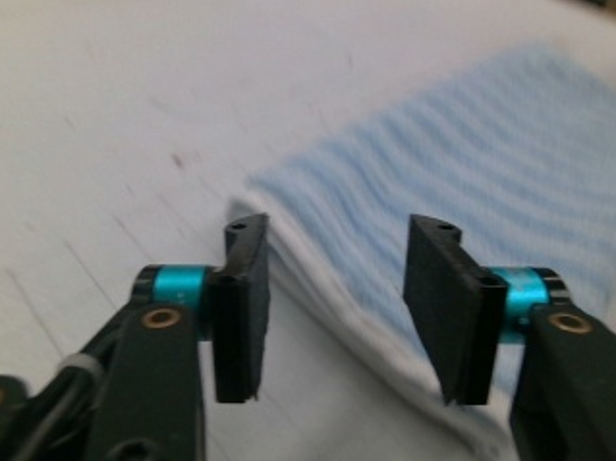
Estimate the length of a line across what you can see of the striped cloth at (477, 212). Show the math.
Physical size ≈ 13.7 cm
Opposite edges: (348, 129), (609, 297)
Size in pixels = √((609 - 348)² + (297 - 129)²) = 310 px
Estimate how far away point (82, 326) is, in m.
0.13
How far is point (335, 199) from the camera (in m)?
0.18
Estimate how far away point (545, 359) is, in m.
0.06
